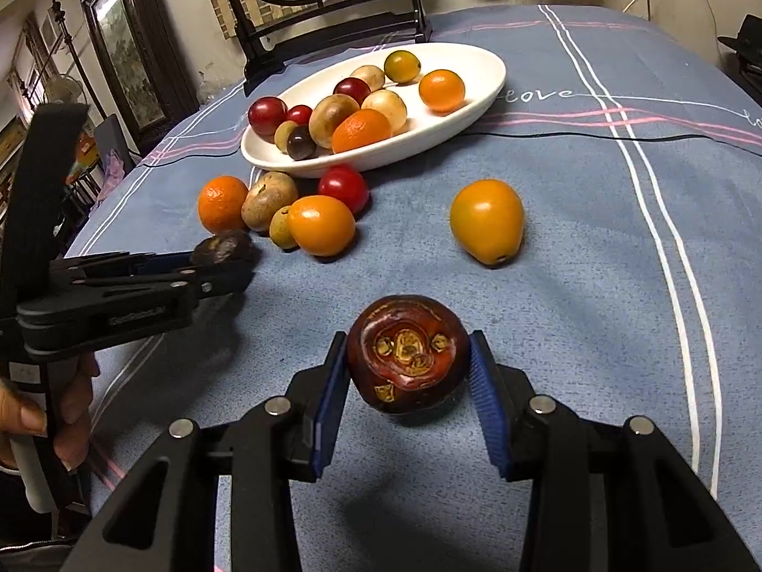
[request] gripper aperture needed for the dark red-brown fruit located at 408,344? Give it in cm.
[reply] 4.0 cm
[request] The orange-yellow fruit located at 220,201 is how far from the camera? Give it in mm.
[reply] 212 mm
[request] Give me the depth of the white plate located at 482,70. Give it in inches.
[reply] 11.3 in
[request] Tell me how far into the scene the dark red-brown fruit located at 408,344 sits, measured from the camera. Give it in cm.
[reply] 10.5 cm
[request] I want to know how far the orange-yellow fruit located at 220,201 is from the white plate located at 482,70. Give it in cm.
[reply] 25.7 cm
